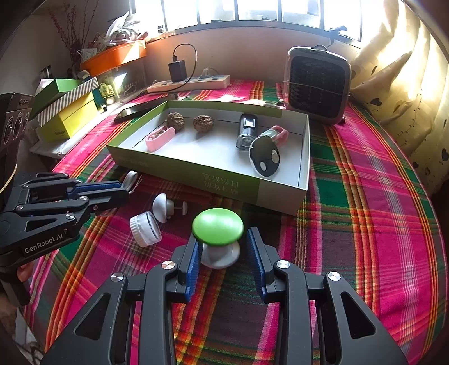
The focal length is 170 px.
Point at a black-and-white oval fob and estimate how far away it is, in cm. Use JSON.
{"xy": [265, 160], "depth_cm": 16.9}
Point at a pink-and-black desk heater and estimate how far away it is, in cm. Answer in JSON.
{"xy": [318, 84], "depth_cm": 21.0}
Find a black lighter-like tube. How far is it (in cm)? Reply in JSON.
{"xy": [247, 129], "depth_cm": 20.3}
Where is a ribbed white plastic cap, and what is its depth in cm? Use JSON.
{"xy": [145, 229], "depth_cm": 12.2}
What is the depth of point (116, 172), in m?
0.208
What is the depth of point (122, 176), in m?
0.200
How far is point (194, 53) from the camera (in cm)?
47.4
